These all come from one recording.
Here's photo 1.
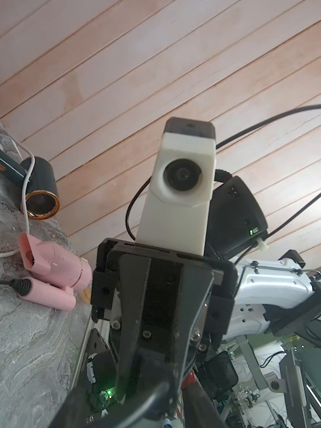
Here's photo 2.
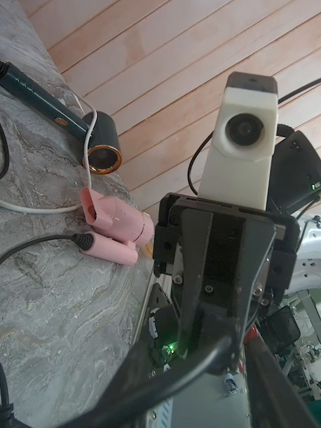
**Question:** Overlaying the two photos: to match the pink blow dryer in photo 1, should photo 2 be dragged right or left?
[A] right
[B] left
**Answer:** [B] left

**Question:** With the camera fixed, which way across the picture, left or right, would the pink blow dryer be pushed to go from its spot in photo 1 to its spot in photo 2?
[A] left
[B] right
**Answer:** [B] right

